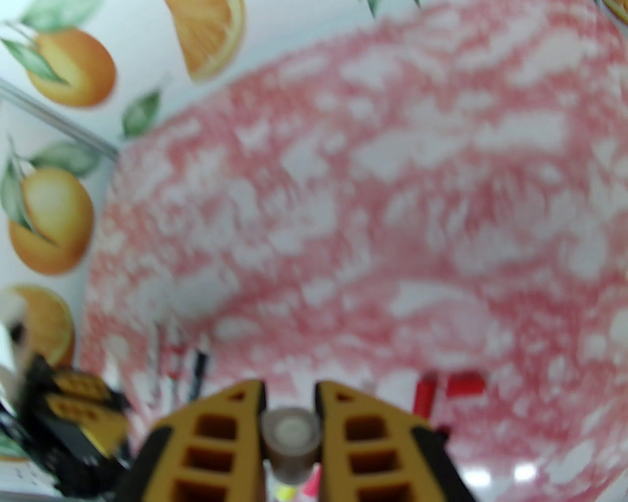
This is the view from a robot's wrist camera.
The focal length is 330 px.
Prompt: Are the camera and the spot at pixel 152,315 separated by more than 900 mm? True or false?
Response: false

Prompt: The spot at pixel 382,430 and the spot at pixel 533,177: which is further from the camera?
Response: spot at pixel 533,177

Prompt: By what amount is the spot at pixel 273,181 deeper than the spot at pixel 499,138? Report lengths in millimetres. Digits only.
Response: 142

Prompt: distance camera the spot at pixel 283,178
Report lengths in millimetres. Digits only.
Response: 395

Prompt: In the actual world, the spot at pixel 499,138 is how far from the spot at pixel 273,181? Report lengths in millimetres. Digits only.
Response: 268

